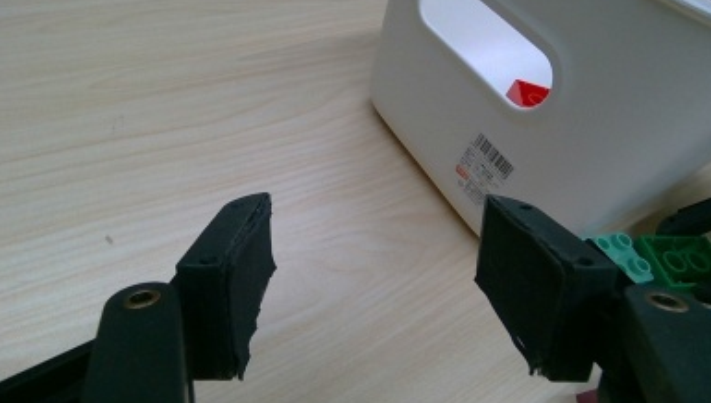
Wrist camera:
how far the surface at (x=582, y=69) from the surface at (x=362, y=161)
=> 5.4 in
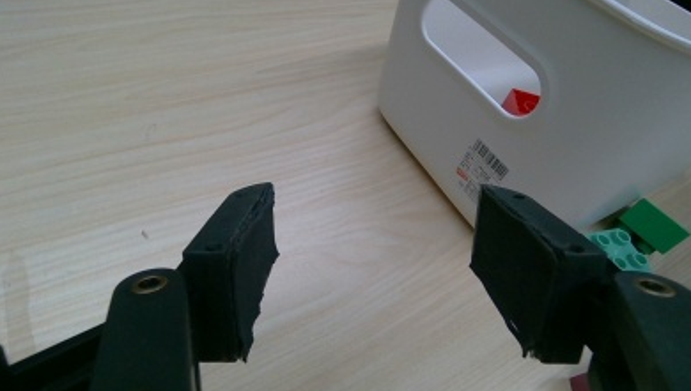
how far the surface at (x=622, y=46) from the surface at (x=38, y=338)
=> 10.6 in
